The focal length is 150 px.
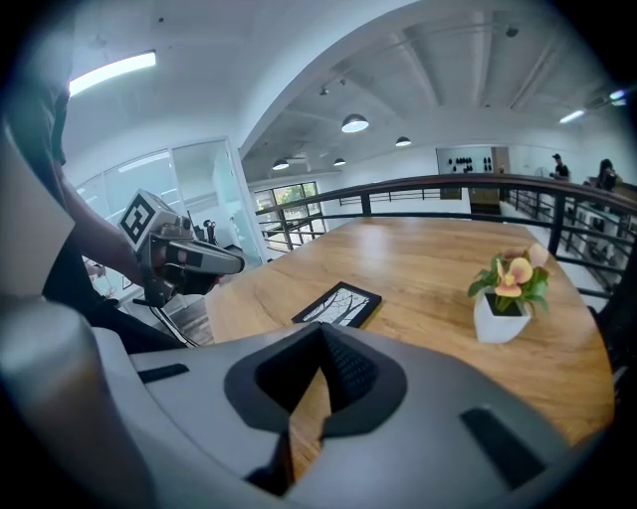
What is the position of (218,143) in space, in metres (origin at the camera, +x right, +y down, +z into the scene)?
(-1.688, -1.766, 1.895)

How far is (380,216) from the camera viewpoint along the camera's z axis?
1012 mm

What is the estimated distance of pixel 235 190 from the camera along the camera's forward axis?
7.578 ft

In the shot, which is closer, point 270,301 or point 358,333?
point 358,333

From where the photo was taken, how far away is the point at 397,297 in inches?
11.22

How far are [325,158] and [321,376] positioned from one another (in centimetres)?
648.8

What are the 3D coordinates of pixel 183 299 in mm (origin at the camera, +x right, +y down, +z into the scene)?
(-2089, 766, 1763)

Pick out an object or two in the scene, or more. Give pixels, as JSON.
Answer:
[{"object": "pot", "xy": [503, 319]}]

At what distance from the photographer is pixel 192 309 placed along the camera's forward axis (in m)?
1.709

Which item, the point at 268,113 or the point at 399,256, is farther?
the point at 268,113

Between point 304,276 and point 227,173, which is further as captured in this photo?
point 227,173

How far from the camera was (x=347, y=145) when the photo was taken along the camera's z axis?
16.932 ft

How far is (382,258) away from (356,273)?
0.358 feet

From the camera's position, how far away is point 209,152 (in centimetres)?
198.9

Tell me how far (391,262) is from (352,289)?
16.8cm

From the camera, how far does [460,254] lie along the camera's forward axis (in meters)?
0.350

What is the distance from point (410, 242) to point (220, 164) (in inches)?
128.59

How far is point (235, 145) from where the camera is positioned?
2.028m
